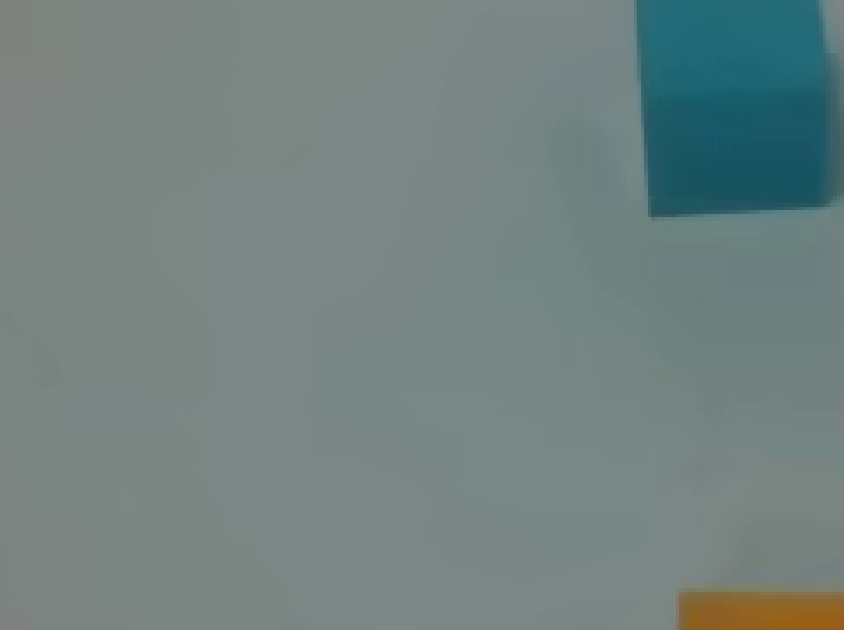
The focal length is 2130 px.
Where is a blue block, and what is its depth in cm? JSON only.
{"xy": [733, 61], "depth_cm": 44.8}
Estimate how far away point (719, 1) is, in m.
0.46
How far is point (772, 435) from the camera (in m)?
0.43
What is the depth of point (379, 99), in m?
0.50
